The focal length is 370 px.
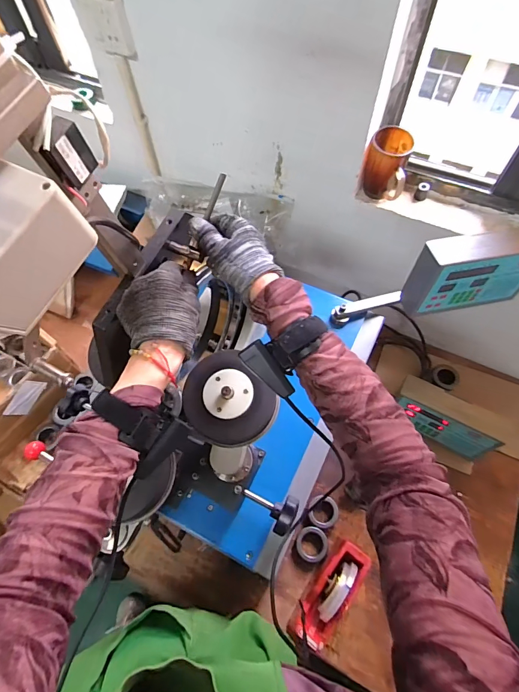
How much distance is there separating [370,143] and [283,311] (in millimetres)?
502

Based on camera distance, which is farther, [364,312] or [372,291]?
[372,291]

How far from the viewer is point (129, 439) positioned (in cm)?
33.4

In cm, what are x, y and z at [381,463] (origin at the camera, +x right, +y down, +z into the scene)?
(11.1, 10.7, 33.5)

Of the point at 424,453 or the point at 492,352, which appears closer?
the point at 424,453

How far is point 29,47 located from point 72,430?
1.22m

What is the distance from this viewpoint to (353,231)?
0.94 meters

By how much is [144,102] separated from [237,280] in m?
0.71

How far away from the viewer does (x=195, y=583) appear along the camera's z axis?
0.79 m

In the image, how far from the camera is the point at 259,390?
0.51 m

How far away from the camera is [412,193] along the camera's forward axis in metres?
0.77

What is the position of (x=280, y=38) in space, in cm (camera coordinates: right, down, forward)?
(4.1, -61.0, 72.8)

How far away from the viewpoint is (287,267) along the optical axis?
1.08 metres

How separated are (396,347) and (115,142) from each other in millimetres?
929

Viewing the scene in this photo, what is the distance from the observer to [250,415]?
1.687 feet

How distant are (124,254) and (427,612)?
40.1cm

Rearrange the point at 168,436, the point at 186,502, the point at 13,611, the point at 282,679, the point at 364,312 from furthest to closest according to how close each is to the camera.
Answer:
1. the point at 364,312
2. the point at 186,502
3. the point at 168,436
4. the point at 282,679
5. the point at 13,611

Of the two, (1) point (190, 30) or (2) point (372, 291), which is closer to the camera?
(1) point (190, 30)

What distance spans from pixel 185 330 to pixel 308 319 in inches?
4.94

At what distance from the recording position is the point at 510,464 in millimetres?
896

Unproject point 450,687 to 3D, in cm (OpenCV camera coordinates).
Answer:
(11.1, 19.8, 21.4)

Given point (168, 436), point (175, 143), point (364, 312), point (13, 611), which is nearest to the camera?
point (13, 611)

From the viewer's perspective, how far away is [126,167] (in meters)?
1.01
